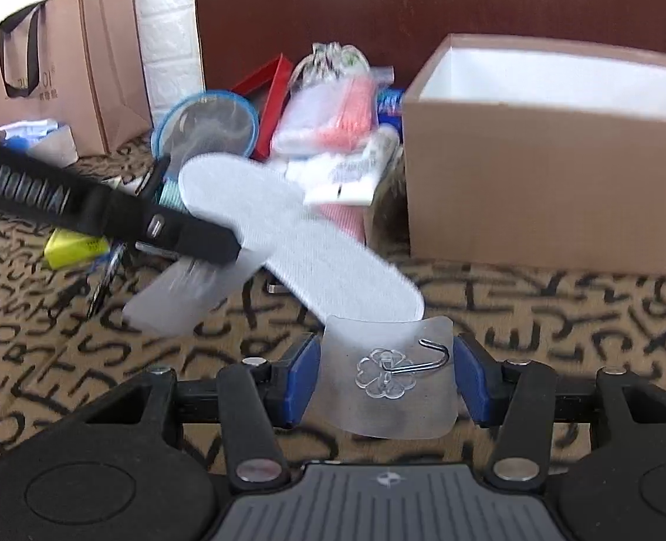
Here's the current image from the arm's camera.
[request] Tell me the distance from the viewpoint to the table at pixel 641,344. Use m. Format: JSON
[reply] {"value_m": 0.206}
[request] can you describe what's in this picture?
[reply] a black and blue gripper holds a clear adhesive hook over a surface with a brown and black letter pattern, with a white insole, an open brown box, a pile of small items and another dark arm nearby.
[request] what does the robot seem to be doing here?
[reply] it seems to be handling a clear adhesive hook, maybe to put it in the box or peel its backing.
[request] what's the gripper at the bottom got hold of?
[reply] a clear plastic adhesive hook
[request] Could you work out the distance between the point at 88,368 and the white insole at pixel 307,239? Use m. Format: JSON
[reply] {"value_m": 0.166}
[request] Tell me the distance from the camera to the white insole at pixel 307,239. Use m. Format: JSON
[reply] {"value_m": 0.287}
